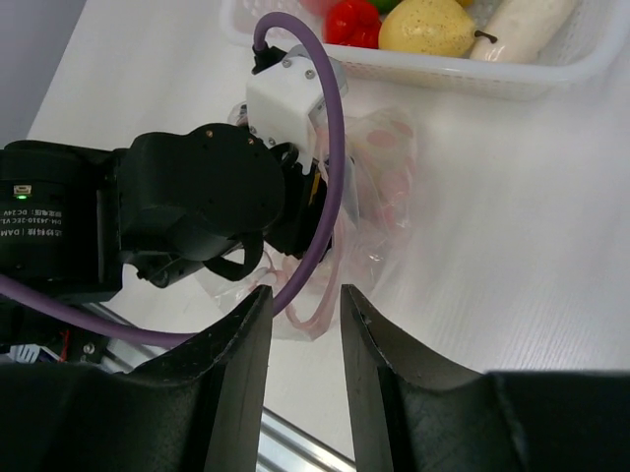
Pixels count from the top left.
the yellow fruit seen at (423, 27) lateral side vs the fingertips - Right.
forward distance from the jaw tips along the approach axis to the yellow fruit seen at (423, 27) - 28.0 cm.
